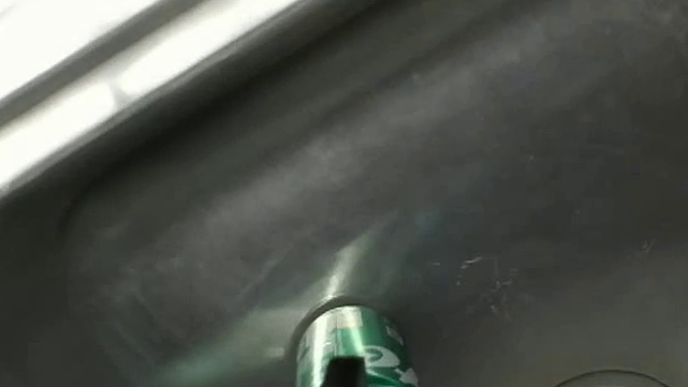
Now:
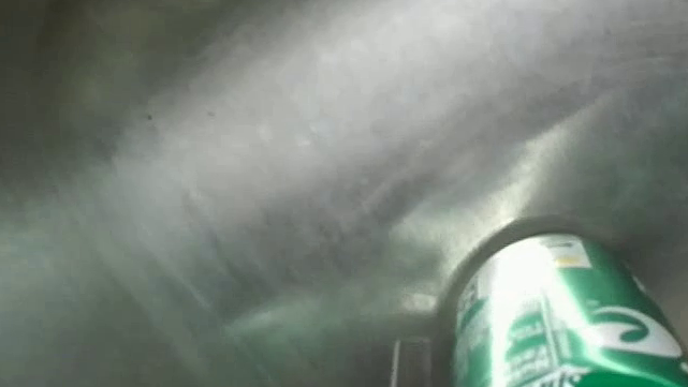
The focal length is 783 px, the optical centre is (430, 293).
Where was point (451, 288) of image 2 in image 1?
[292, 341]
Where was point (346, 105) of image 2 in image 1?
[224, 245]
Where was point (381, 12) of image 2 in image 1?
[240, 196]
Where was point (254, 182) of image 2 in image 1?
[175, 289]
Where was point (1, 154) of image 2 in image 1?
[45, 294]
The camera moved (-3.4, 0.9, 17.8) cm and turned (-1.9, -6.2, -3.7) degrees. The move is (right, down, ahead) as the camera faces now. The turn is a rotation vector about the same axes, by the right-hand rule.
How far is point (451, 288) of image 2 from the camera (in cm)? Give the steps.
Same point in image 1: (292, 341)
Lens distortion: small
Corrected for the turn = (292, 341) rotated by (1.9, 6.2, 3.7) degrees = (376, 308)
Parallax in x = 376 − 451 = -75 px
Pixels from centre = 376 − 430 = -54 px
Depth = (focal length × move right − pixels from centre × move ahead) ÷ parallax = (783 × (-3.4) − (-54) × 17.8) ÷ (-75) = (-2662.2 − (-961.2)) ÷ (-75) = -1701 ÷ (-75) = 22.7 cm
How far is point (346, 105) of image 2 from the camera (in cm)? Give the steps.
Same point in image 1: (224, 245)
Lens distortion: small
Corrected for the turn = (224, 245) rotated by (1.9, 6.2, 3.7) degrees = (316, 210)
Parallax in y = 210 − 105 = 105 px
Pixels from centre = 210 − 293 = -83 px
Depth = (focal length × move down − pixels from centre × move ahead) ÷ parallax = (783 × 0.9 − (-83) × 17.8) ÷ 105 = (704.7 − (-1477.4)) ÷ 105 = 2182.1 ÷ 105 = 20.8 cm
